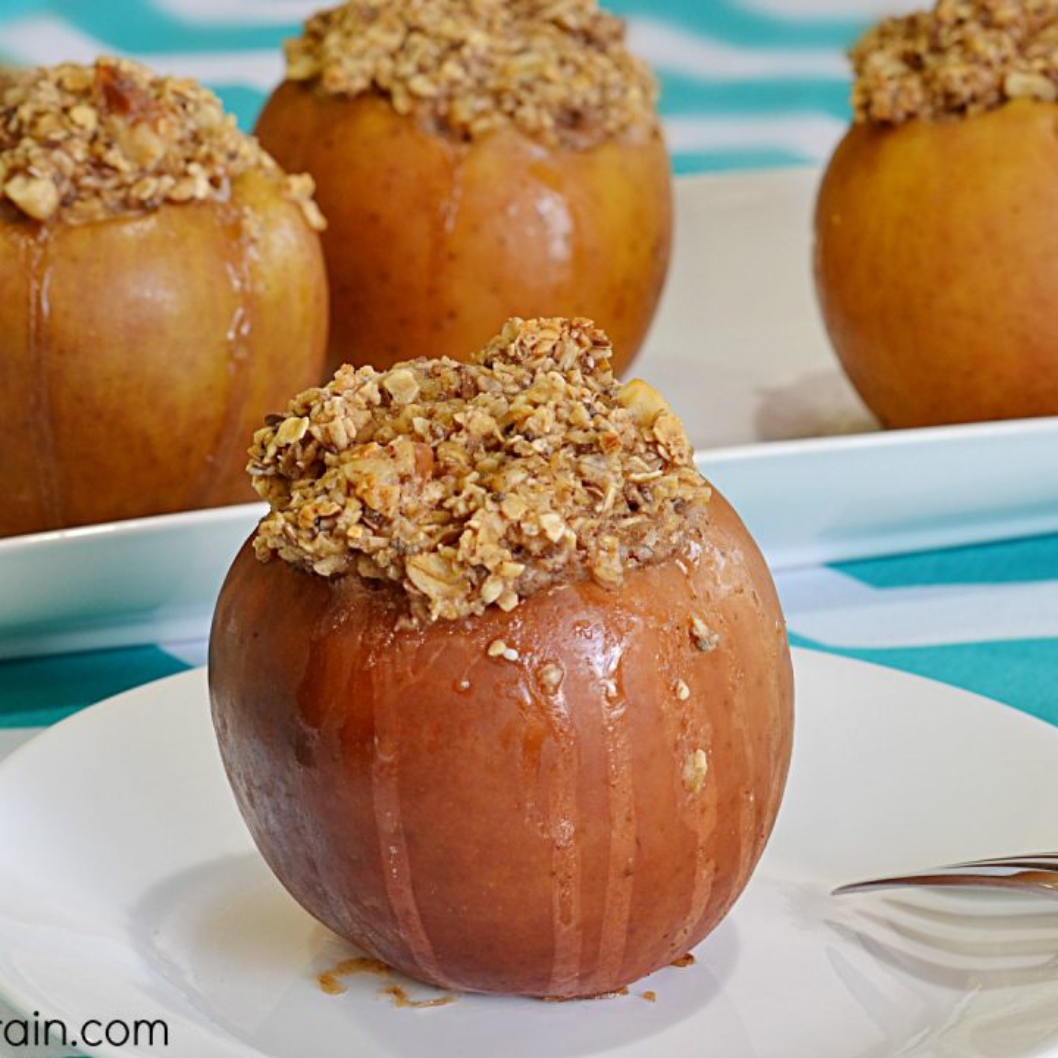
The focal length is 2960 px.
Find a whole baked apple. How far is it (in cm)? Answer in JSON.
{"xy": [504, 673], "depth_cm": 37.7}
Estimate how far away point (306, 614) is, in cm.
38.6
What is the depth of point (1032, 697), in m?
0.513
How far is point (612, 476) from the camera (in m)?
0.386
